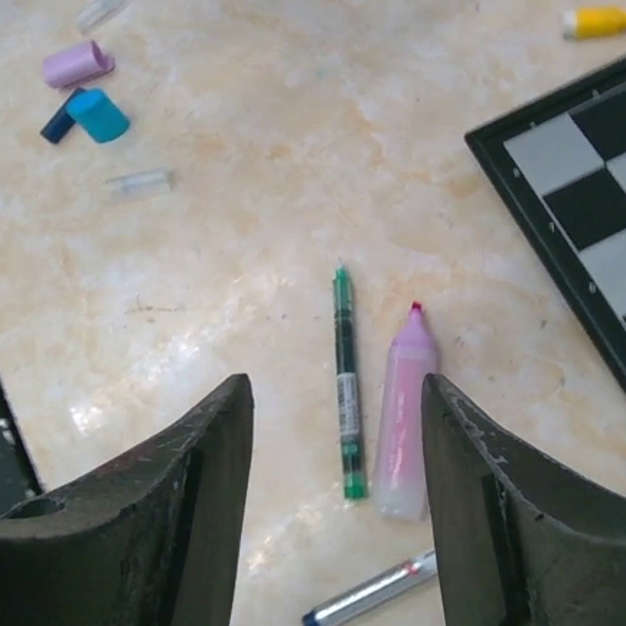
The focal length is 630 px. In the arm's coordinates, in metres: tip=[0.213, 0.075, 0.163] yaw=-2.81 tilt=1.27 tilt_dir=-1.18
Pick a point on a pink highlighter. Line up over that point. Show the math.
Pink highlighter: at (397, 491)
Where the gripper would land: (403, 474)
Gap right in the image ≈ -0.002 m
Gap up in the image ≈ -0.007 m
Image right, in the arm's axes = (cos(yaw), sin(yaw)) = (cos(-2.81), sin(-2.81)) = (-0.946, -0.326)
Image up, in the arm's axes = (-sin(yaw), cos(yaw)) = (0.326, -0.946)
Move = gap right × image right + gap up × image up = -0.002 × (-0.946, -0.326) + (-0.007) × (0.326, -0.946) = (0.000, 0.007) m
Goal = tip + move = (0.213, 0.075) + (0.000, 0.007) = (0.213, 0.082) m
Distance to move = √(0.000² + 0.007²) = 0.007 m
Lined up to begin with (within 0.02 m)? 0.007 < 0.02, so yes
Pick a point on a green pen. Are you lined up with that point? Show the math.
Green pen: at (342, 292)
Where the gripper would land: (403, 474)
Gap right in the image ≈ -0.029 m
Gap up in the image ≈ 0.094 m
Image right, in the arm's axes = (cos(yaw), sin(yaw)) = (cos(-2.81), sin(-2.81)) = (-0.946, -0.326)
Image up, in the arm's axes = (-sin(yaw), cos(yaw)) = (0.326, -0.946)
Move = gap right × image right + gap up × image up = -0.029 × (-0.946, -0.326) + 0.094 × (0.326, -0.946) = (0.058, -0.079) m
Goal = tip + move = (0.213, 0.075) + (0.058, -0.079) = (0.271, -0.004) m
Distance to move = √(0.058² + (-0.079)²) = 0.098 m
Lined up (within 0.02 m)? 0.098 ≥ 0.02, so no
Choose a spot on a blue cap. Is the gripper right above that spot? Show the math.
Blue cap: at (91, 108)
Where the gripper would land: (403, 474)
Gap right in the image ≈ -0.183 m
Gap up in the image ≈ 0.219 m
Image right, in the arm's axes = (cos(yaw), sin(yaw)) = (cos(-2.81), sin(-2.81)) = (-0.946, -0.326)
Image up, in the arm's axes = (-sin(yaw), cos(yaw)) = (0.326, -0.946)
Move = gap right × image right + gap up × image up = -0.183 × (-0.946, -0.326) + 0.219 × (0.326, -0.946) = (0.245, -0.148) m
Goal = tip + move = (0.213, 0.075) + (0.245, -0.148) = (0.458, -0.073) m
Distance to move = √(0.245² + (-0.148)²) = 0.286 m
Lined up (within 0.02 m)? 0.286 ≥ 0.02, so no
